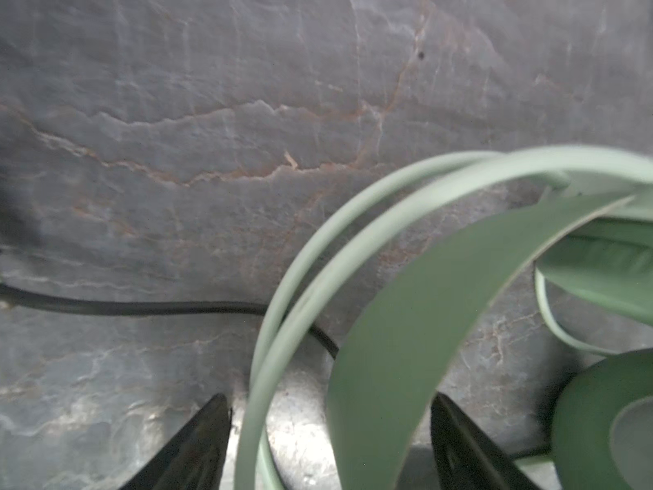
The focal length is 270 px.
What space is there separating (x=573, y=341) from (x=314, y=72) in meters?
0.19

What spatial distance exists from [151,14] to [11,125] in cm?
5.1

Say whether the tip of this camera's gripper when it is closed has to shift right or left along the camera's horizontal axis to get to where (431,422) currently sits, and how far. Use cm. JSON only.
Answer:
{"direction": "right", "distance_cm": 3.0}

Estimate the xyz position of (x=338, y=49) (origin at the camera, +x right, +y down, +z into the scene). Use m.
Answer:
(0.005, -0.070, 0.106)

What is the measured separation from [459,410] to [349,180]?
0.267 ft

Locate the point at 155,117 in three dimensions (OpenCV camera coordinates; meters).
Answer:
(-0.056, -0.039, 0.091)

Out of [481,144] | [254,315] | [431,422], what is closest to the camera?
[431,422]

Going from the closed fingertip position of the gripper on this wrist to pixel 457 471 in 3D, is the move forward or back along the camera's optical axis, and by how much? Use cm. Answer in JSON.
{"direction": "back", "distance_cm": 2.8}

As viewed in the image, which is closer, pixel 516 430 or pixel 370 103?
pixel 370 103

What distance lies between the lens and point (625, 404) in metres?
0.12

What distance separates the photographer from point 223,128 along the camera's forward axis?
0.10 m

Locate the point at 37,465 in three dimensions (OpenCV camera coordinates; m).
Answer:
(-0.092, 0.066, 0.087)

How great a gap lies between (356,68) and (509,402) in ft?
0.55

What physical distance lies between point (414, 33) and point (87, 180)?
131 mm

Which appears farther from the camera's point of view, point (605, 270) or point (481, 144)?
point (481, 144)

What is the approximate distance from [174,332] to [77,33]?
0.09 m

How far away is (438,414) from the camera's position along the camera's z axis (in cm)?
7.7

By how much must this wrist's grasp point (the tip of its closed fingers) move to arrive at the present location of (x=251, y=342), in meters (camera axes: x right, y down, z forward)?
(-0.029, -0.018, 0.010)

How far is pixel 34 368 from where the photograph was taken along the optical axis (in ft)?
0.28

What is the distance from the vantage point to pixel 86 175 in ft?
0.28

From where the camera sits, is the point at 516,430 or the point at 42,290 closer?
the point at 42,290

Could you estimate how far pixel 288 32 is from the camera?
101 millimetres

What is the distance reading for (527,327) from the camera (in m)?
0.14

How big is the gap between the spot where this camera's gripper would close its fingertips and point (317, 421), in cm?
2.5

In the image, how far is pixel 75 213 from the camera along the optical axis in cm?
8.6

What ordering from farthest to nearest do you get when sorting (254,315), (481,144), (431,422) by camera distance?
(481,144), (254,315), (431,422)

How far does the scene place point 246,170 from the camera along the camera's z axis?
0.10m
